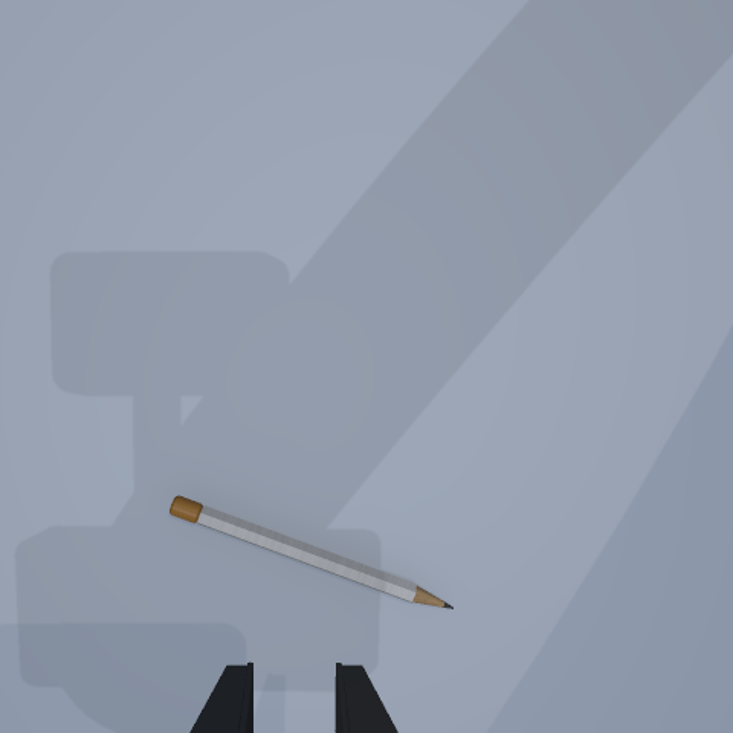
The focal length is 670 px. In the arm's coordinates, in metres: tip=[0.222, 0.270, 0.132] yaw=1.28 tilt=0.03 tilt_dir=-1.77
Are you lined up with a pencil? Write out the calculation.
Pencil: at (303, 552)
Where the gripper would land: (303, 543)
Error right in the image ~ 0.001 m
Error up in the image ~ -0.002 m
Image right, in the arm's axes = (cos(yaw), sin(yaw)) = (cos(1.28), sin(1.28)) = (0.287, 0.958)
Image up, in the arm's axes = (-sin(yaw), cos(yaw)) = (-0.958, 0.287)
Move = error right * image right + error up * image up = 0.001 * (0.287, 0.958) + (-0.002) * (-0.958, 0.287) = (0.002, 0.000) m
Target = tip + move = (0.222, 0.270) + (0.002, 0.000) = (0.224, 0.270) m
Length of the move = sqrt(0.002**2 + 0.000**2) = 0.002 m
Lined up (within 0.02 m)? 0.002 < 0.02, so yes
